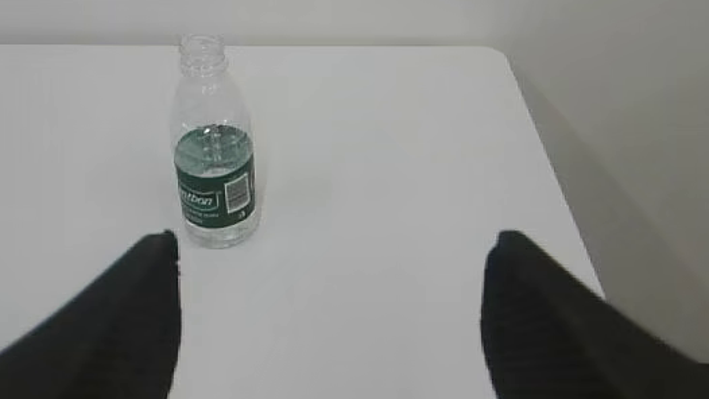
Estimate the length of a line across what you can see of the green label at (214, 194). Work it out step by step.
Physical size ≈ 5.4 cm
Opposite edges: (181, 199), (253, 190)
Size in pixels = √((253 − 181)² + (199 − 190)²) = 73 px
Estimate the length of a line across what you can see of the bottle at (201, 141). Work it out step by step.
Physical size ≈ 5.5 cm
Opposite edges: (173, 145), (251, 136)
Size in pixels = √((251 − 173)² + (145 − 136)²) = 79 px
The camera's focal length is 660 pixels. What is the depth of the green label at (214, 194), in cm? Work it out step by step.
Distance = focal length × physical size / size in pixels = 660 × 5.4 / 73 = 48.8 cm
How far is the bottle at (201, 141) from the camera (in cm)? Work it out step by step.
Distance = focal length × physical size / size in pixels = 660 × 5.5 / 79 = 45.9 cm
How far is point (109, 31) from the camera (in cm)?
78.1
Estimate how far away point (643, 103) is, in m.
0.834
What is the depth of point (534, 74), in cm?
81.0
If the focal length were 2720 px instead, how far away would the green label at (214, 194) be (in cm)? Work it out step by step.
Distance = focal length × physical size / size in pixels = 2720 × 5.4 / 73 = 201.2 cm
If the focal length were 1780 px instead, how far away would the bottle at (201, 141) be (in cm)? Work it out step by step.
Distance = focal length × physical size / size in pixels = 1780 × 5.5 / 79 = 123.9 cm
